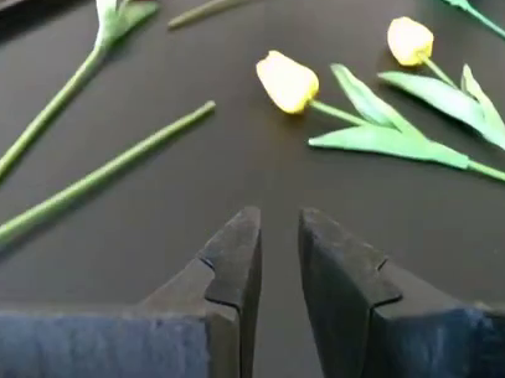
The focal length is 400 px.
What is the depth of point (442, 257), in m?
0.213
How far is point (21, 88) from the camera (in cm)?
27.4
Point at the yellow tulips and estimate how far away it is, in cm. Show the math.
Pixel: (287, 82)
Edge pixels: (261, 58), (310, 103)
Size in pixels = √((310 − 261)² + (103 − 58)²) = 67 px
Physical size ≈ 4.6 cm
Distance = focal length × physical size / size in pixels = 400 × 4.6 / 67 = 27.5 cm
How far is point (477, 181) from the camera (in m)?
0.259
